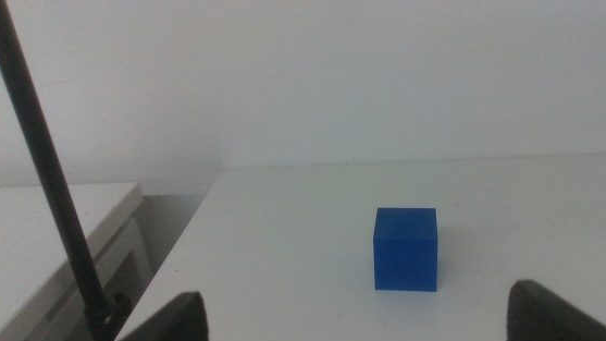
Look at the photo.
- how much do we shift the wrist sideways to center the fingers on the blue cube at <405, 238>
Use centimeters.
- Looks like 4.3 cm right.
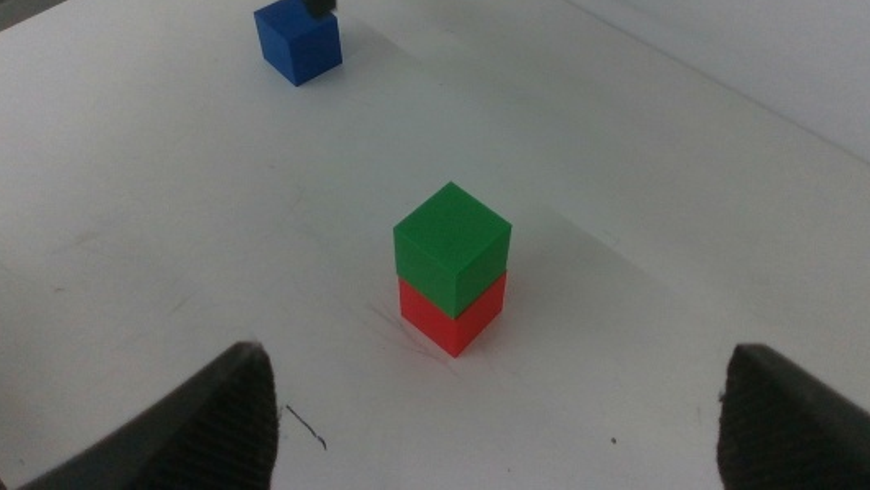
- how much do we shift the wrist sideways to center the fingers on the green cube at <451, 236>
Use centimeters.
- Looks like 1.5 cm left.
